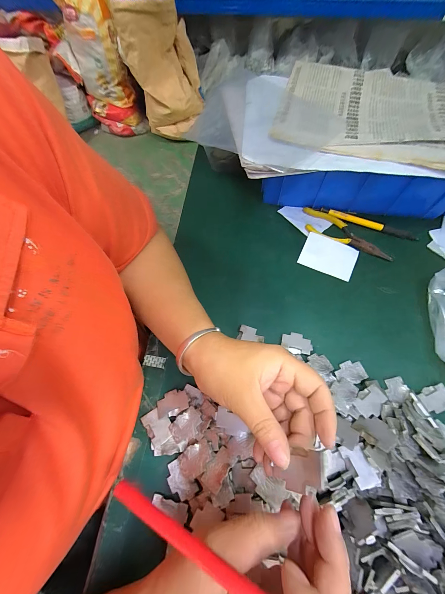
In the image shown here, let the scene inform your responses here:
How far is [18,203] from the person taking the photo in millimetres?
132

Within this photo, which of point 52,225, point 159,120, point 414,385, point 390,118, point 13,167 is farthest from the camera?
point 159,120

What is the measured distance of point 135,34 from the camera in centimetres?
150.3

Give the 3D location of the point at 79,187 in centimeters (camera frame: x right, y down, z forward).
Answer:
(-10.5, -8.0, 17.2)

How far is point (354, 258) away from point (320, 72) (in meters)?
0.28

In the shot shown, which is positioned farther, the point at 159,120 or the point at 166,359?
the point at 159,120

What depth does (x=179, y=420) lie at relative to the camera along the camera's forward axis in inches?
9.81

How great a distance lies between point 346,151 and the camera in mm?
290

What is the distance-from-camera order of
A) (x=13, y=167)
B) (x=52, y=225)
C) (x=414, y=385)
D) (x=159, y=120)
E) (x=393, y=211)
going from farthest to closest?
(x=159, y=120), (x=393, y=211), (x=414, y=385), (x=52, y=225), (x=13, y=167)

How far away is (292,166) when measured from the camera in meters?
0.28

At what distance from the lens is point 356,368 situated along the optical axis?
0.28 m

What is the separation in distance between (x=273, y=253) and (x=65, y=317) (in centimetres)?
26.8

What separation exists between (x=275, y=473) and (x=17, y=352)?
0.18 m

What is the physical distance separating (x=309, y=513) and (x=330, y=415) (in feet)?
0.20

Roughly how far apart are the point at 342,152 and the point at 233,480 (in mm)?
387

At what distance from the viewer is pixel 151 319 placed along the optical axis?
0.848 ft

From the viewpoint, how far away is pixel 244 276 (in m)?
0.33

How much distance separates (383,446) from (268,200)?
13.13 inches

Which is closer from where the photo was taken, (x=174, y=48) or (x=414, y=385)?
(x=414, y=385)

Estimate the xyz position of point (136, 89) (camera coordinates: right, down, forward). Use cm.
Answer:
(-64.3, -155.3, 176.1)

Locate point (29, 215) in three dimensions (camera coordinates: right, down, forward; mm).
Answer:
(-113, -48, 138)

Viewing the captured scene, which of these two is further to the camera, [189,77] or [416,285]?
[189,77]

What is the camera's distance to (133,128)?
180.8cm
